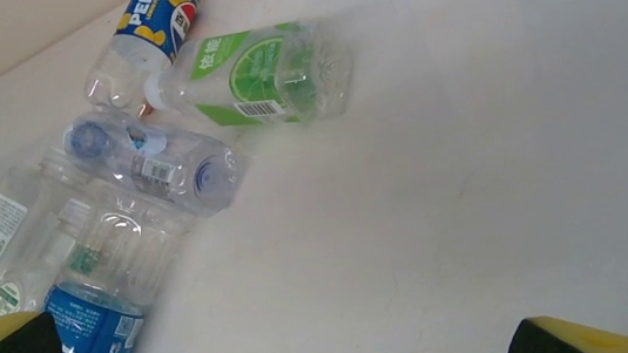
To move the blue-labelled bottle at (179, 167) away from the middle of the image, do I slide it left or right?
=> left
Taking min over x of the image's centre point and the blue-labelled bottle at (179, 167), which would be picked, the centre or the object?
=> the object
